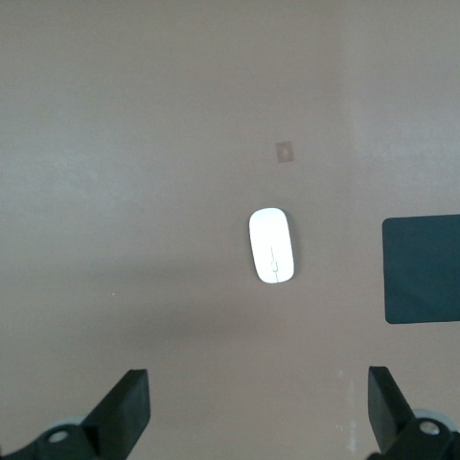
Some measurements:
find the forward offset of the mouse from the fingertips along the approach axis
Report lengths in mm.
385 mm
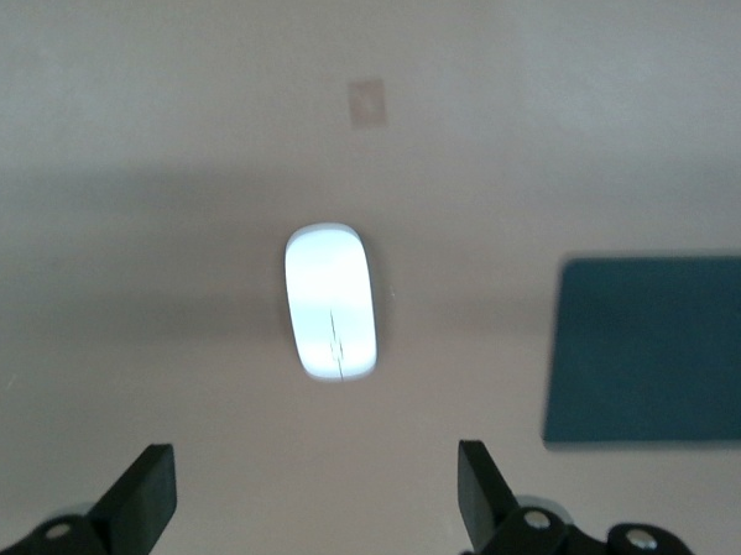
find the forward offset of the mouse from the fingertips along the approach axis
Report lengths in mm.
173 mm
